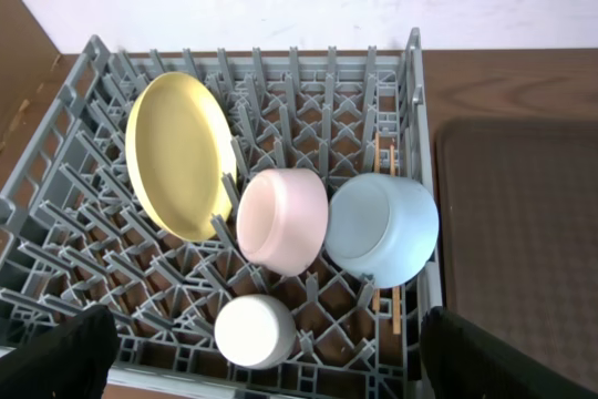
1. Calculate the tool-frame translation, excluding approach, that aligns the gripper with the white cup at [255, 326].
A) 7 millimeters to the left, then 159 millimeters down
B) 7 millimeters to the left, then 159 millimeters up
A
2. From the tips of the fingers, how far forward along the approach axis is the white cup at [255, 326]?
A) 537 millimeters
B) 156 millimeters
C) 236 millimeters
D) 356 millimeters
B
